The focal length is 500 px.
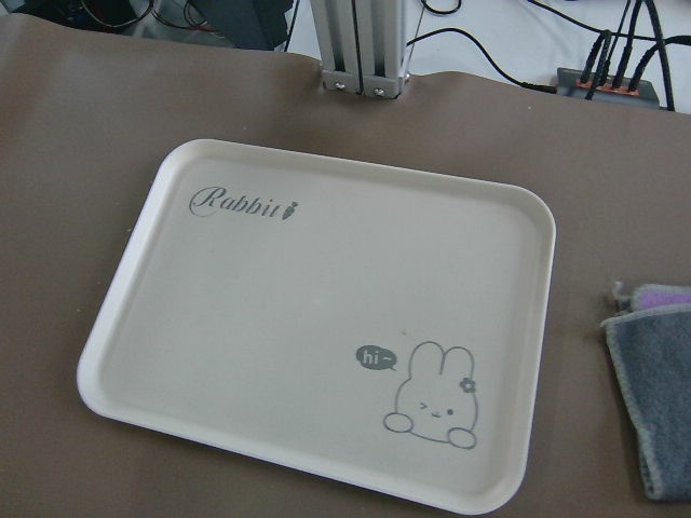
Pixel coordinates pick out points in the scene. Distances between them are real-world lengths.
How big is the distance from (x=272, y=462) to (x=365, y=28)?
0.301m

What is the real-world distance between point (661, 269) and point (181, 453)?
0.350 m

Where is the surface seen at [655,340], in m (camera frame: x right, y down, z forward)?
(0.198, 0.053, 0.319)

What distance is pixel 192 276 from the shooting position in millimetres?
378

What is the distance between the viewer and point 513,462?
30.7 cm

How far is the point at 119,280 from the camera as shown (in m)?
0.375

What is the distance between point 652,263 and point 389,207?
18.8cm

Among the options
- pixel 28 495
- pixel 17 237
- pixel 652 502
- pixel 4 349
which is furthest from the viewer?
pixel 17 237

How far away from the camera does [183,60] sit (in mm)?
452

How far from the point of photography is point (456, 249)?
36.3 cm

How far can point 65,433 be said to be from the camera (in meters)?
0.348

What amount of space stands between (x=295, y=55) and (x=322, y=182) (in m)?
0.127

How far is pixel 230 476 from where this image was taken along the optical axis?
32.7 centimetres

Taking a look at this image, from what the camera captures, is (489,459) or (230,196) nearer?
(489,459)

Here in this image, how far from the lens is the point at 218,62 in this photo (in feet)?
1.467

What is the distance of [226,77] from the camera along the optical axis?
440 millimetres

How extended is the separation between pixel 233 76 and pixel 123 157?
11.8 centimetres

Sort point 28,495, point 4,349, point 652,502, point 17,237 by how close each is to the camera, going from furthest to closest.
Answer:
point 17,237
point 4,349
point 28,495
point 652,502

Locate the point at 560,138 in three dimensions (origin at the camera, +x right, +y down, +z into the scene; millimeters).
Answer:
(165, -92, 385)

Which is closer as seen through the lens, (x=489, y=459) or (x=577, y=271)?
(x=489, y=459)

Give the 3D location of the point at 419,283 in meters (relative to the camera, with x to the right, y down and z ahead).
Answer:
(0.052, 0.019, 0.358)

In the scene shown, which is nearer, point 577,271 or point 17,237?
point 577,271

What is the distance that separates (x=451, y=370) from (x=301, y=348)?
0.341 ft
